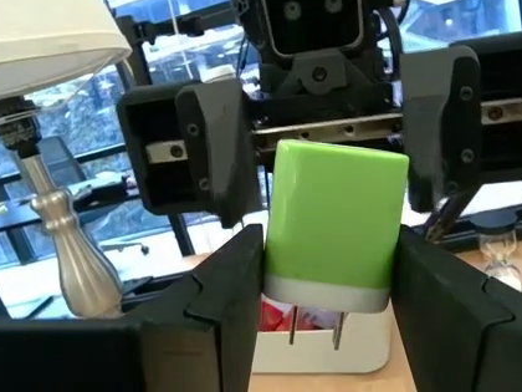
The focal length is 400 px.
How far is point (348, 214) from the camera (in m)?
0.09
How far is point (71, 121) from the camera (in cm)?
309.2
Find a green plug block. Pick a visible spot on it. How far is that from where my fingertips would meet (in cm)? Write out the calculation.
Where the fingertips would meet: pixel (323, 242), depth ≈ 11.0 cm
Green plug block: pixel (338, 182), depth ≈ 9.1 cm
Ahead = object depth - fingertip depth = 9.1 - 11.0 = -1.9 cm
Right of the fingertips ≈ 0.2 cm
Down from the fingertips ≈ -1.7 cm
Distance = √(ahead² + right² + down²) = √((-1.9)² + 0.2² + (-1.7)²) = 2.6 cm
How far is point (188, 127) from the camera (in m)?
0.17
